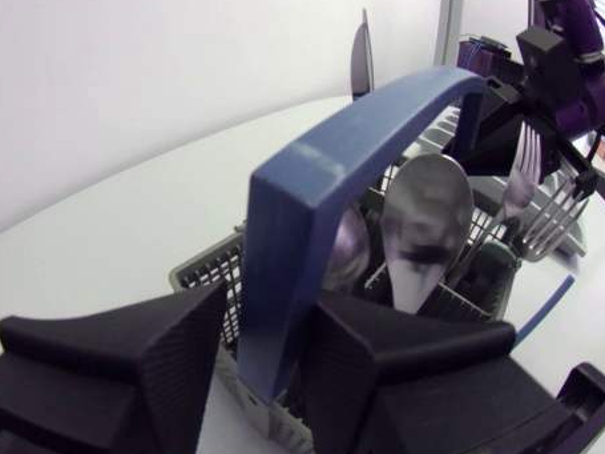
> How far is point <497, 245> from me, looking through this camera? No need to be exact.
217 millimeters
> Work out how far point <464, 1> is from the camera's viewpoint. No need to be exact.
1373 millimeters
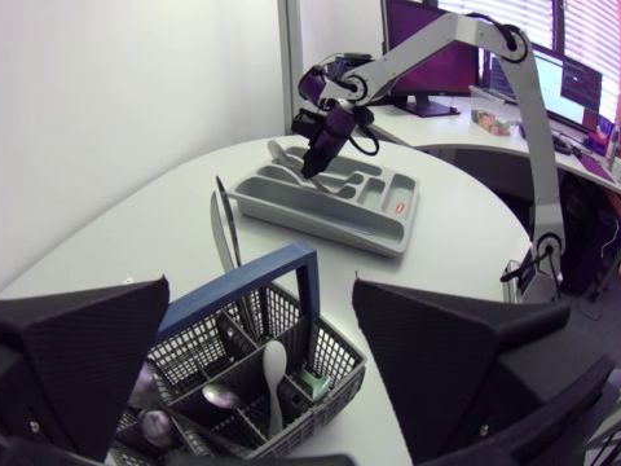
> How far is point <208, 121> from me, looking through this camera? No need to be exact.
903 millimeters
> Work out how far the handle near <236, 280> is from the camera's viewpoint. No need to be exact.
176 millimeters
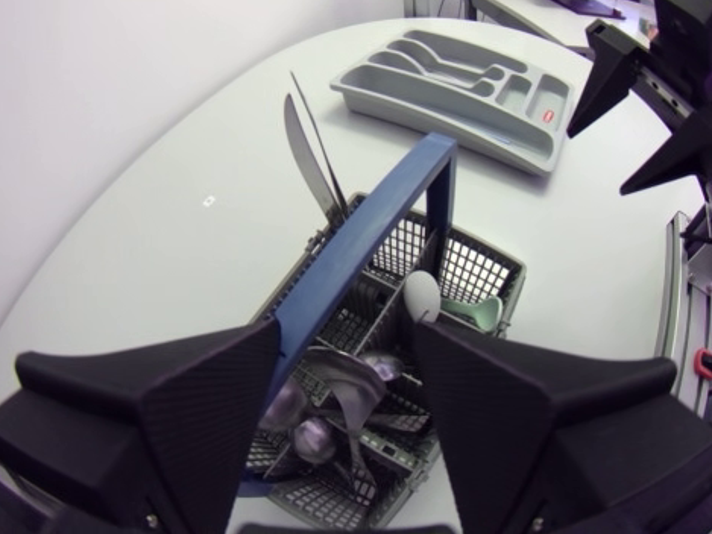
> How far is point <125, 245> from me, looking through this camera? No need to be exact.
444 millimeters
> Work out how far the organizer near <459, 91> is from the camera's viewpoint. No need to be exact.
451 millimeters
